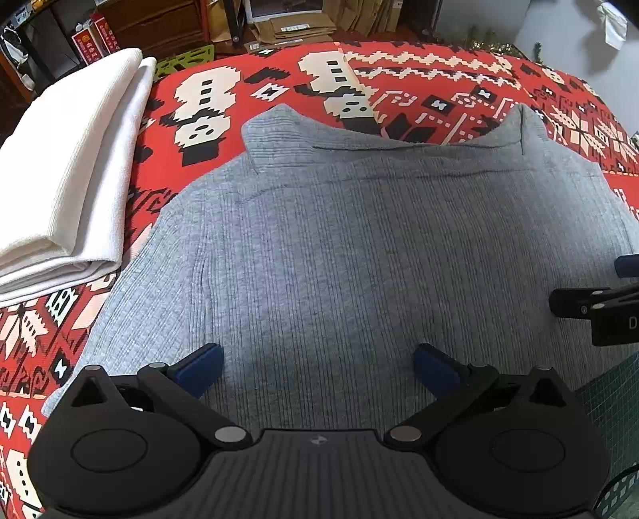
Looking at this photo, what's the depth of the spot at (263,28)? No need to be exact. 41 inches
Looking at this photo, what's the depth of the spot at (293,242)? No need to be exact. 7 inches
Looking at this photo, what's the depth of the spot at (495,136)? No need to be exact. 8 inches
